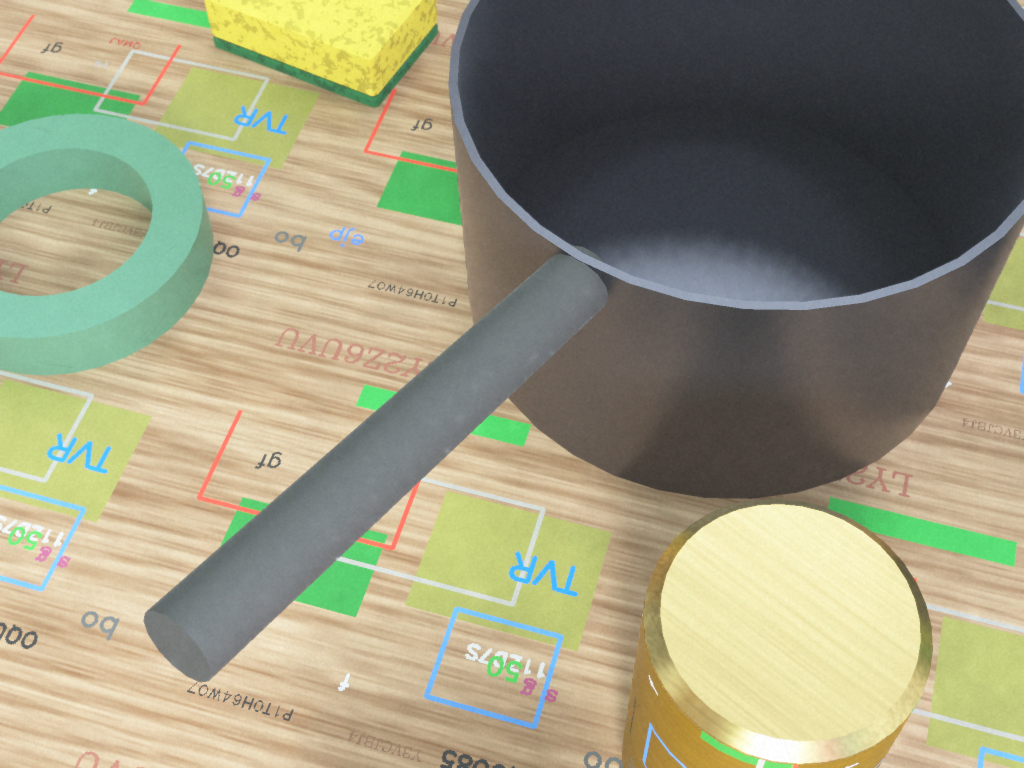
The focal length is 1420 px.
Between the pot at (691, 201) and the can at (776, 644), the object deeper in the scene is the pot.
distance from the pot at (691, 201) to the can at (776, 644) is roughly 10.5 in
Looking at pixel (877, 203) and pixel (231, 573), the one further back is pixel (877, 203).
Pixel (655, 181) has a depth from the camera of 23.2 in.
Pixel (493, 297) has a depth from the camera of 19.4 in.
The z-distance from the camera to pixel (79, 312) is 20.8 in.
